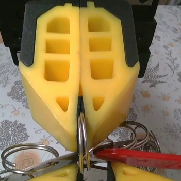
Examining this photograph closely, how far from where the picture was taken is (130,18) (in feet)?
0.32

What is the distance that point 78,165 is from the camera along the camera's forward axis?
84 millimetres

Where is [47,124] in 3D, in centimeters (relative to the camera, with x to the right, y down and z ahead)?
(-1.9, 1.5, 8.7)

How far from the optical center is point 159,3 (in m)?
0.82

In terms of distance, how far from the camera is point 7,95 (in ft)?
1.25

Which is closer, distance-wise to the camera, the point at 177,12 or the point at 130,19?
the point at 130,19

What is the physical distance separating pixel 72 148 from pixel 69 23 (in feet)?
0.18

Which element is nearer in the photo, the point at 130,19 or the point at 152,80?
the point at 130,19

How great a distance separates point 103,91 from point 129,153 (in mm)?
33

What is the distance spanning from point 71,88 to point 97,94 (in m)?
0.01

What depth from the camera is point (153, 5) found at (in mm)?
132

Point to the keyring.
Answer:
(82, 138)

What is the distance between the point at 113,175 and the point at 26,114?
12.03 inches

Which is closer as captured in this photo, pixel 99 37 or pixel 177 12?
pixel 99 37

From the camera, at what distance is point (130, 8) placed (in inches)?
3.94

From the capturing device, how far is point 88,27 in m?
0.10

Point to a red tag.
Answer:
(148,159)

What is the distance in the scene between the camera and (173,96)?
1.408 feet

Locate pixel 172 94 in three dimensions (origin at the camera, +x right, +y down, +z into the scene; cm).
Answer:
(17.7, 0.8, 43.2)
